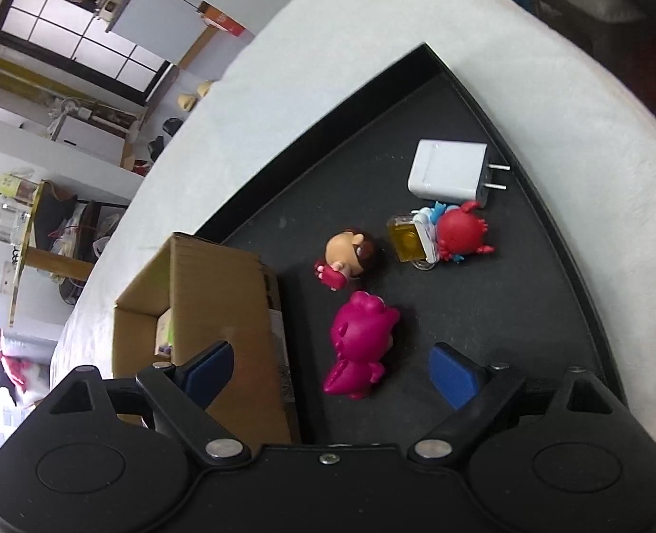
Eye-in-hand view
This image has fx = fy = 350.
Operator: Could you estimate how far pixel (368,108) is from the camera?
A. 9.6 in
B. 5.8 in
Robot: A
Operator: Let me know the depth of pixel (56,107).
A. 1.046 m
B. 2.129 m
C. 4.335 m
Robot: B
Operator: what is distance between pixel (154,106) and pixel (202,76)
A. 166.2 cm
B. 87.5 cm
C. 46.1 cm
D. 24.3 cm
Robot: B
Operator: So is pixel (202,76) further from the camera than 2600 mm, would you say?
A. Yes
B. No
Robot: B
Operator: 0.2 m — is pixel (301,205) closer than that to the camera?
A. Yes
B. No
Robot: B
